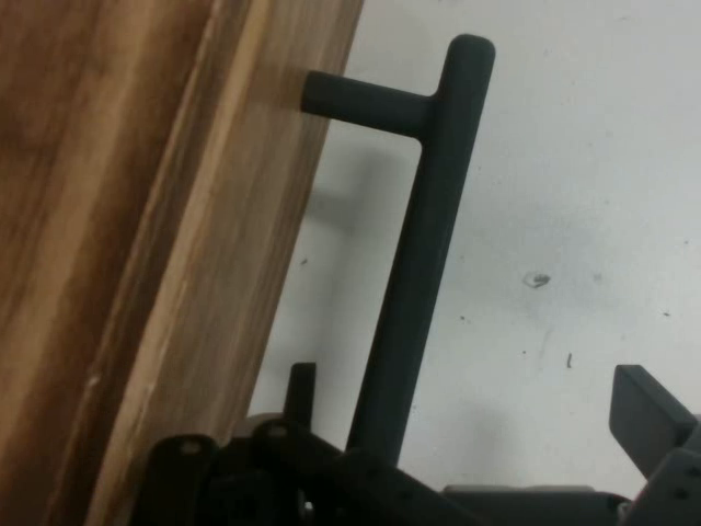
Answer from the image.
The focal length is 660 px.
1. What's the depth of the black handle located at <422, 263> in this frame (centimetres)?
19.5
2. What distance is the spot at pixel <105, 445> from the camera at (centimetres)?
12.6
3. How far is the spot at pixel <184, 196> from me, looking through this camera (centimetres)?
13.6
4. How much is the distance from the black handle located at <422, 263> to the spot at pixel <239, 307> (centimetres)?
5.5
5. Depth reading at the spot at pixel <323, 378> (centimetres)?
25.7
